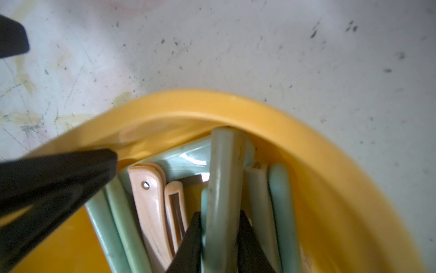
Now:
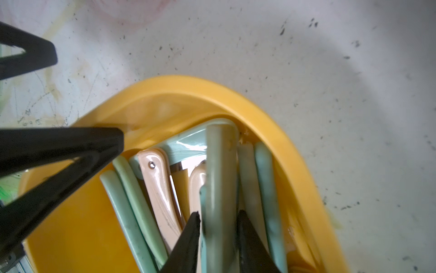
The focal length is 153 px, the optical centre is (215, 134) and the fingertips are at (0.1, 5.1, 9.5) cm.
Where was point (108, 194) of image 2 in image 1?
[90, 217]
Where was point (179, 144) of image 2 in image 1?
[183, 158]
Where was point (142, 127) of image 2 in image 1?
[137, 142]
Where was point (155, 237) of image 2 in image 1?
[144, 268]
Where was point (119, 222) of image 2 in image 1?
[102, 250]
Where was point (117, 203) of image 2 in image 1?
[104, 226]
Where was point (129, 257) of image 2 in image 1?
out of view
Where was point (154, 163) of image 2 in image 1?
[148, 183]
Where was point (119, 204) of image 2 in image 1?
[106, 227]
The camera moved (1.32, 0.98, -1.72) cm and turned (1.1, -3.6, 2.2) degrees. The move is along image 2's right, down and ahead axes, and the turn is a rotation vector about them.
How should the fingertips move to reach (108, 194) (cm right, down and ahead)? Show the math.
Same point in image 1: (90, 217)
Lens distortion: small
With the camera's turn undone = (90, 217) rotated by (-1.1, 3.6, -2.2) degrees = (107, 221)
Disparity in y = 221 - 194 = 27 px
Pixels from centre = 221 - 134 = 87 px
Depth = (focal length * move down - pixels from centre * move ahead) / disparity = (153 * 0.98 - 87 * (-1.72)) / 27 = (149.94 - (-149.64)) / 27 = 299.58 / 27 = 11.1 cm
Right of the camera ≈ -7.8 cm
Down from the camera ≈ 4.1 cm
From the fingertips = (right, down, depth) - fingertips = (-7.8, 4.1, 11.1) - (0.1, 5.1, 9.5) = (-7.9, -1.0, 1.6) cm
Between the fingers? no
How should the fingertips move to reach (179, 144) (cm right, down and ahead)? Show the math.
Same point in image 1: (183, 158)
Lens distortion: small
With the camera's turn undone = (183, 158) rotated by (-1.1, 3.6, -2.2) degrees = (194, 162)
Disparity in y = 162 - 144 = 18 px
Pixels from centre = 162 - 134 = 28 px
Depth = (focal length * move down - pixels from centre * move ahead) / disparity = (153 * 0.98 - 28 * (-1.72)) / 18 = (149.94 - (-48.16)) / 18 = 198.1 / 18 = 11.0 cm
Right of the camera = (x - centre x) * depth / focal length = (179 - 215) * 11.0 / 153 = -2.6 cm
Down from the camera = (y - centre y) * depth / focal length = (144 - 134) * 11.0 / 153 = 0.7 cm
From the fingertips = (right, down, depth) - fingertips = (-2.6, 0.7, 11.0) - (0.1, 5.1, 9.5) = (-2.7, -4.4, 1.5) cm
Between the fingers? no
